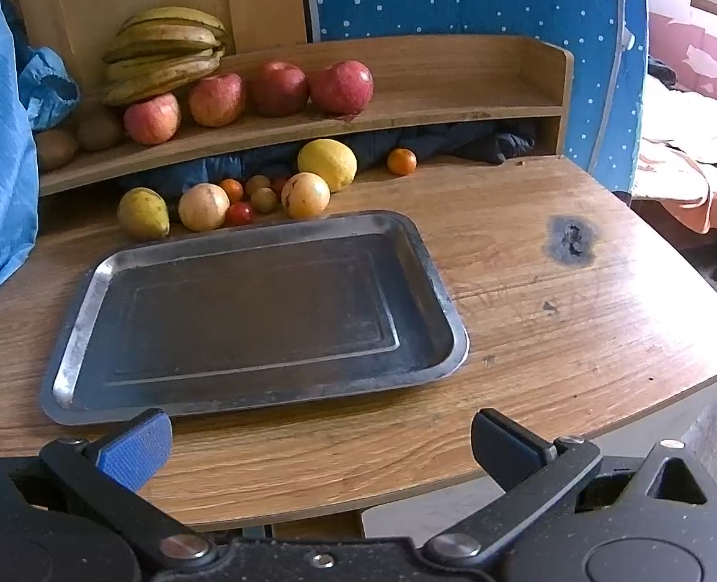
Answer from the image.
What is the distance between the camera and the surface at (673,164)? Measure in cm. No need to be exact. 115
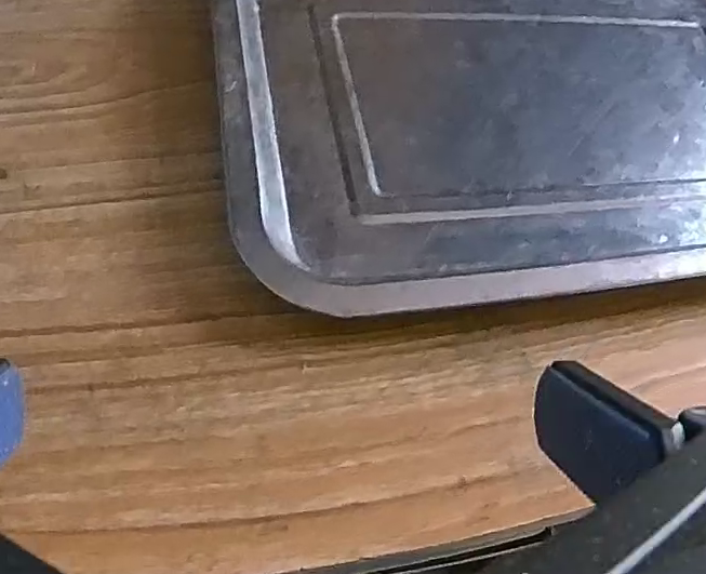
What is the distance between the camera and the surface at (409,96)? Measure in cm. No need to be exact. 30
